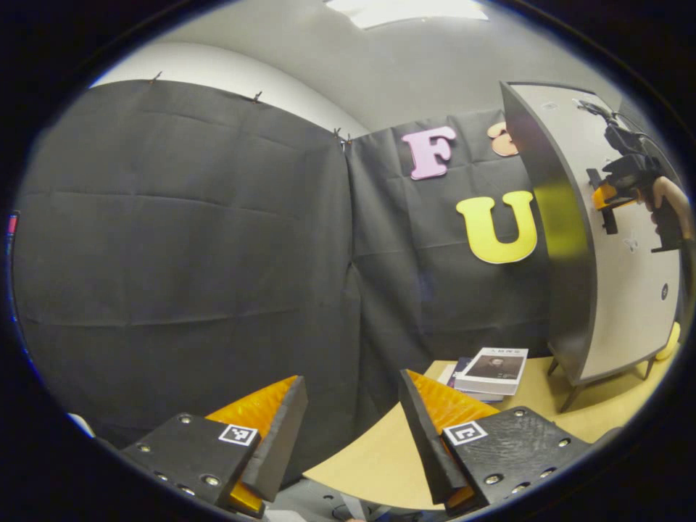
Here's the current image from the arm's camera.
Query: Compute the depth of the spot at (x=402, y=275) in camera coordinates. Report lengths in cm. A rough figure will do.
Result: 104 centimetres
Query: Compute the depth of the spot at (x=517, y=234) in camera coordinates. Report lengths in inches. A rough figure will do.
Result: 31 inches
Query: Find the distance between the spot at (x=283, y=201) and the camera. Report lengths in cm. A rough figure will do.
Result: 86 centimetres
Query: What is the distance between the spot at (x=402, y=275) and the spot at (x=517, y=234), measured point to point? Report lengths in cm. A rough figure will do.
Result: 57 centimetres
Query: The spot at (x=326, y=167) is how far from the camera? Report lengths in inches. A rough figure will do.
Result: 43 inches
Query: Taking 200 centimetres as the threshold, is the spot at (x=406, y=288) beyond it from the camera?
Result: no
